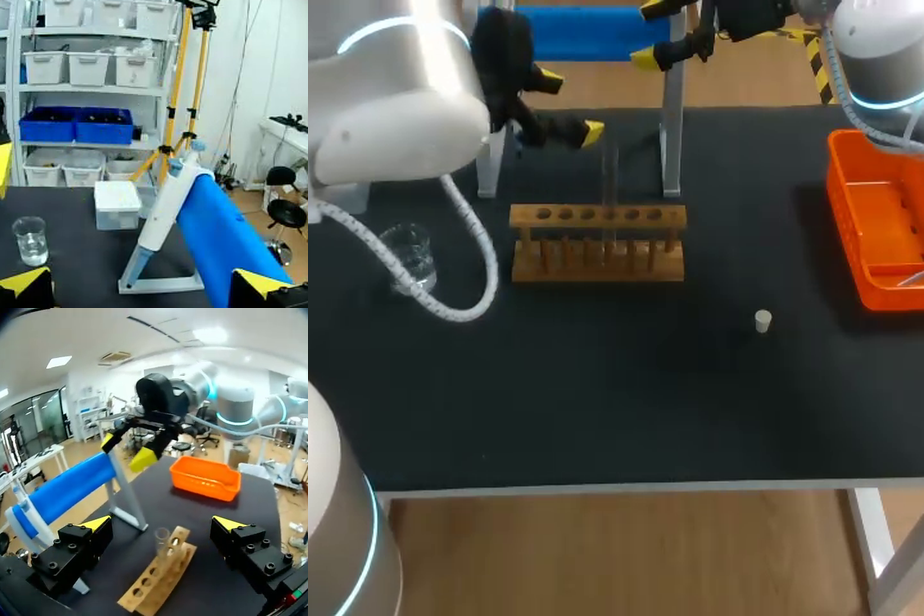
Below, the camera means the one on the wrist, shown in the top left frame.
Determine the physical width of the white box at 117,203.
[A] 4.2 inches
[B] 6.0 inches
Answer:
A
Between the white box at 117,203 and the blue pipette at 220,263, which is at greater depth?
[A] the white box
[B] the blue pipette
Answer:
A
